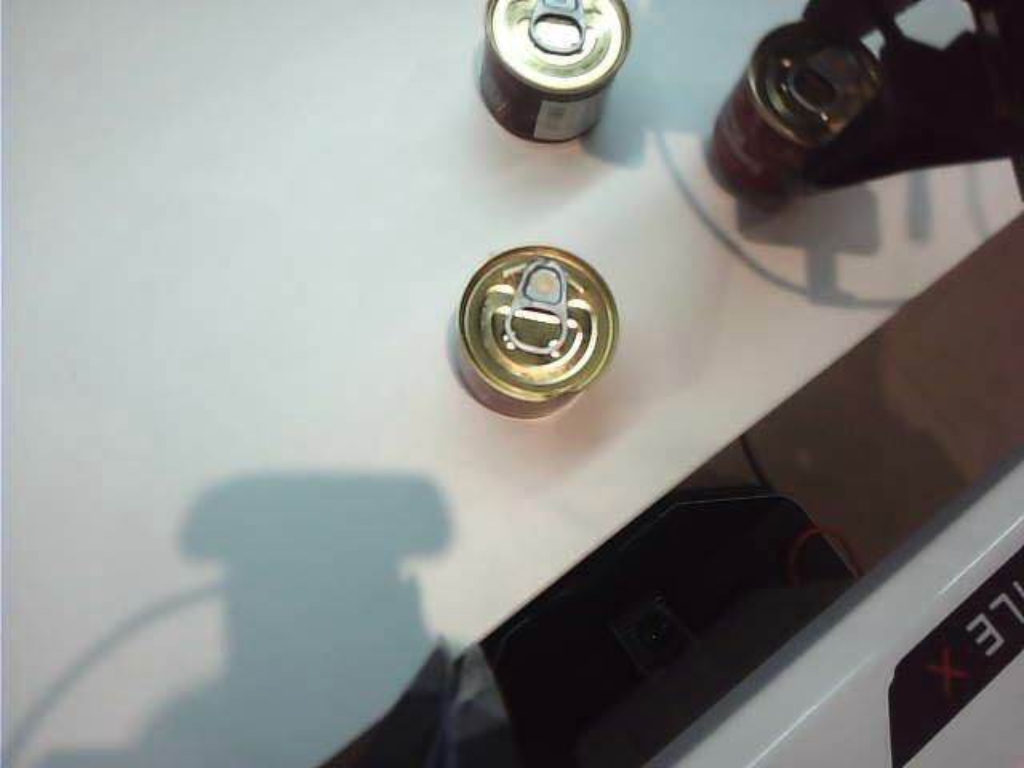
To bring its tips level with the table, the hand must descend 16.3cm.
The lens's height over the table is 26.4cm.
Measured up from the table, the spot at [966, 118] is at 10.4cm.
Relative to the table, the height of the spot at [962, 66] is 10.5cm.
